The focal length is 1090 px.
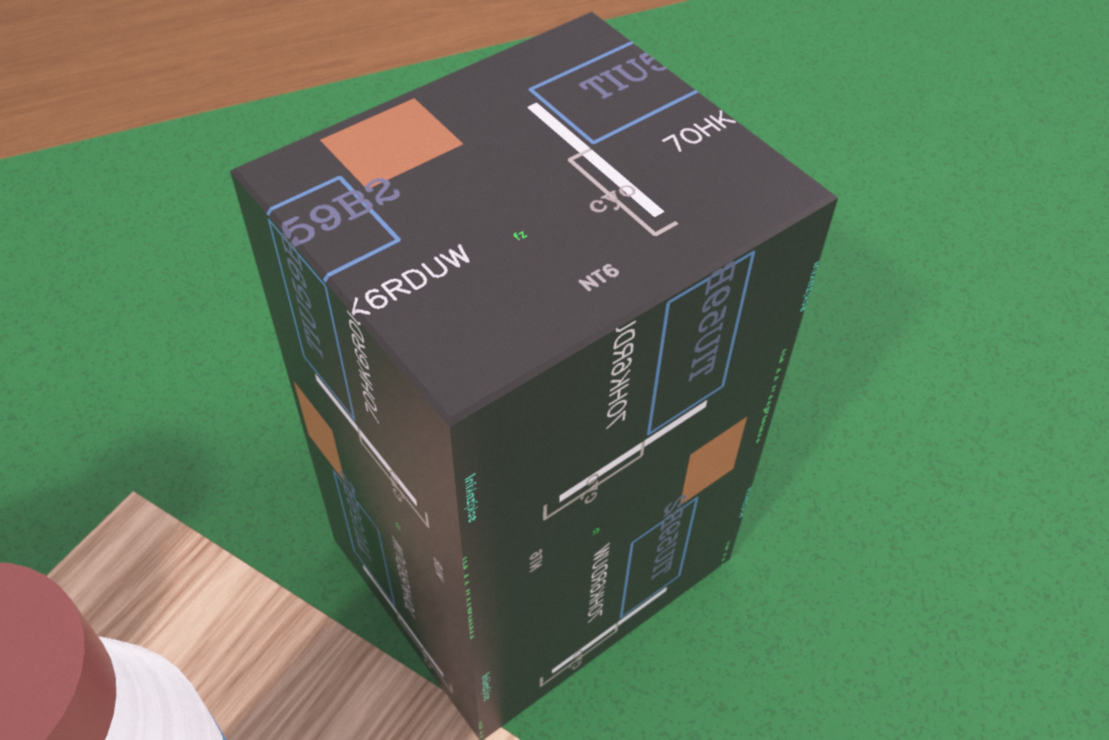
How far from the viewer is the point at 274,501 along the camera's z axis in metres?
0.29

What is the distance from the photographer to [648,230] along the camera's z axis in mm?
173

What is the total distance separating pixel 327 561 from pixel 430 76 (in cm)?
19.8

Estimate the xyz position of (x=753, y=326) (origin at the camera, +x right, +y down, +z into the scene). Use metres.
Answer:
(0.035, -0.008, 0.191)

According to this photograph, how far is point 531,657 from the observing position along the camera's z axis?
23.1 centimetres

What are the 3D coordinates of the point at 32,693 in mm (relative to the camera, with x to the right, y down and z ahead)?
(-61, 38, 127)

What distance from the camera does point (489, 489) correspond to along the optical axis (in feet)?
0.55

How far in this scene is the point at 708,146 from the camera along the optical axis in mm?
185

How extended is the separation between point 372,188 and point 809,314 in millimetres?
186

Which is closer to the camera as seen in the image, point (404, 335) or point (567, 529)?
point (404, 335)

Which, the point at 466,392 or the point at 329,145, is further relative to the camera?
the point at 329,145

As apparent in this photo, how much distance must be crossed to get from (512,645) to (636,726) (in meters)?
0.05

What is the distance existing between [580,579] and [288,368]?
72mm

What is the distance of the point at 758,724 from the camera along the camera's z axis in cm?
25.1

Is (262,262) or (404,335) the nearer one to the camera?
(404,335)

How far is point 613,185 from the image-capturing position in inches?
7.05

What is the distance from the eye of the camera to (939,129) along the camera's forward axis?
1.261 feet
